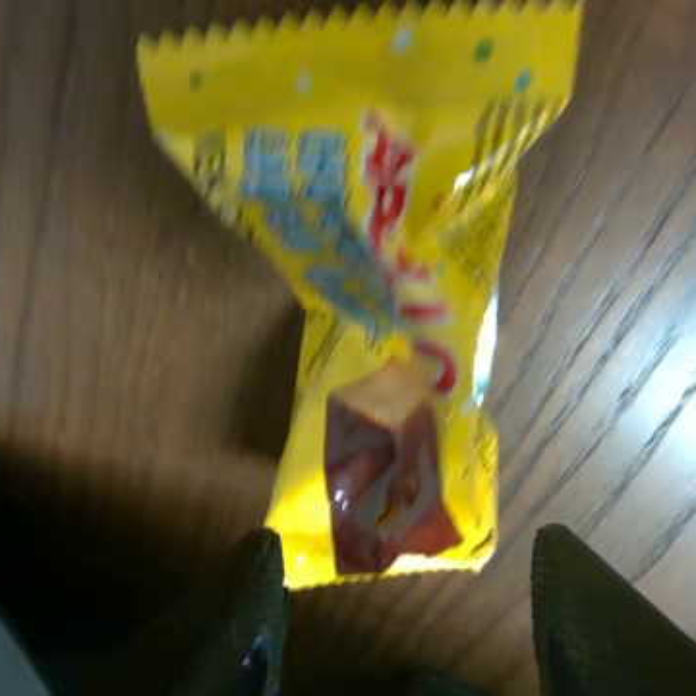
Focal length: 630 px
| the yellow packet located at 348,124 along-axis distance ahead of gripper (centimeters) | 1.1 |
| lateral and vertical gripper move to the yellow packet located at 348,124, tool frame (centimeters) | 0.6 left / 6.4 up |
